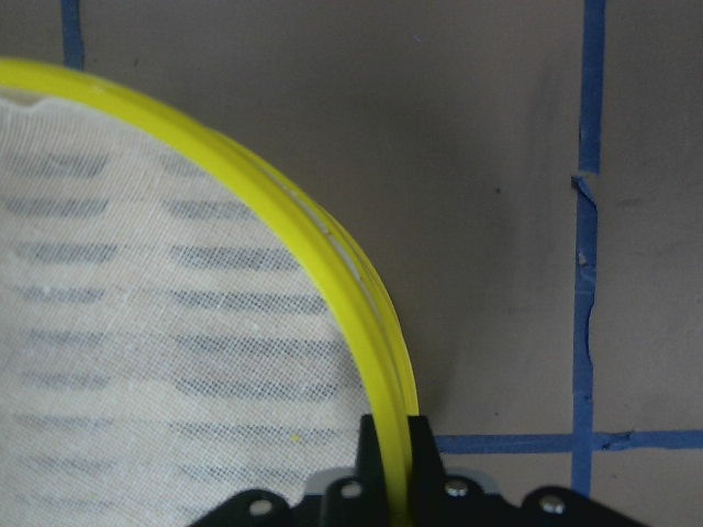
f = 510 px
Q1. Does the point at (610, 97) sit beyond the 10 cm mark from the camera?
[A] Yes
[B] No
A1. A

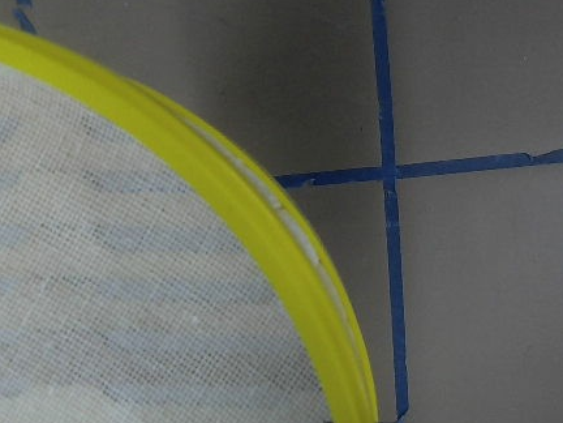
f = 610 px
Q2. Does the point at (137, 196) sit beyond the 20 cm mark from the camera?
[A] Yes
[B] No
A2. B

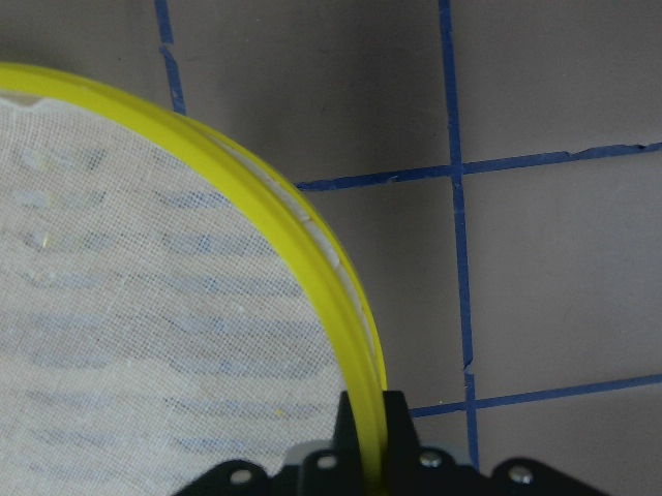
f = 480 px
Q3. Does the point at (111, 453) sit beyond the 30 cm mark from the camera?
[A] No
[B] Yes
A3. A

